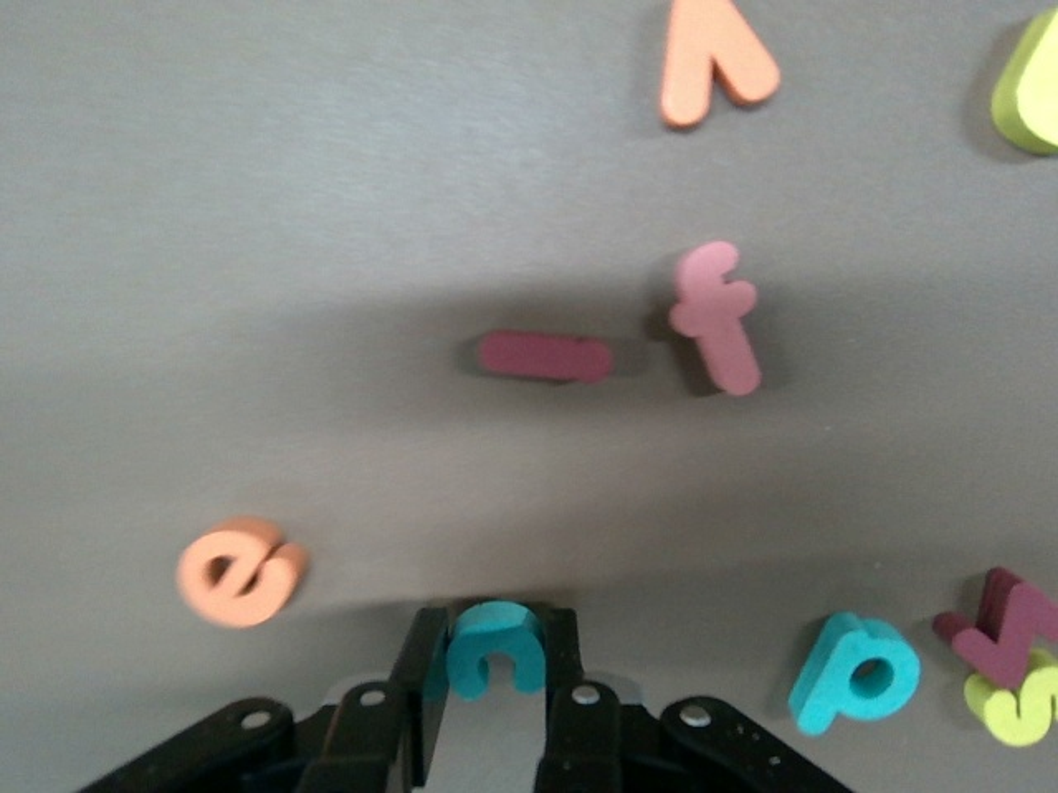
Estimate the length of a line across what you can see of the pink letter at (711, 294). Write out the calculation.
Actual span ≈ 3.0 cm
Edges: (710, 243), (715, 384)
Span in pixels = √((715 - 710)² + (384 - 243)²) = 141 px
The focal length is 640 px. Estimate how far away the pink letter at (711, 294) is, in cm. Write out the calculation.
Depth = focal length × actual span / span in pixels = 640 × 3.0 / 141 = 13.6 cm
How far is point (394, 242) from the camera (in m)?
0.14
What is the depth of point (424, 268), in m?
0.14
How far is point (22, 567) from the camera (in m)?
0.16
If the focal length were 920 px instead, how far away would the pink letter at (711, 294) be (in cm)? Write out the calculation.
Depth = focal length × actual span / span in pixels = 920 × 3.0 / 141 = 19.6 cm
